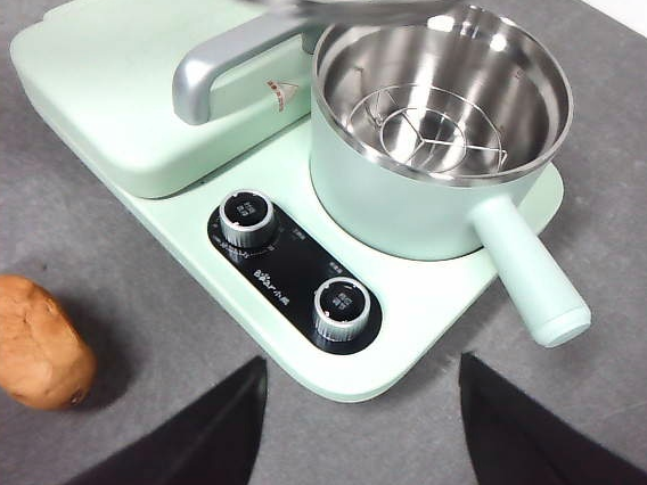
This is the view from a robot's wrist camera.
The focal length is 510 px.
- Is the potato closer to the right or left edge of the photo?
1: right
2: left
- 2
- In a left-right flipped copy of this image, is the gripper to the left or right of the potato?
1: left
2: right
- 1
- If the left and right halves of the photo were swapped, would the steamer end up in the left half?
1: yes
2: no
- 1
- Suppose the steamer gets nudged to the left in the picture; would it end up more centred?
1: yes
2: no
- 1
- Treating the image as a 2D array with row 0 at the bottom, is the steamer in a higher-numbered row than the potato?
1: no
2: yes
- 2
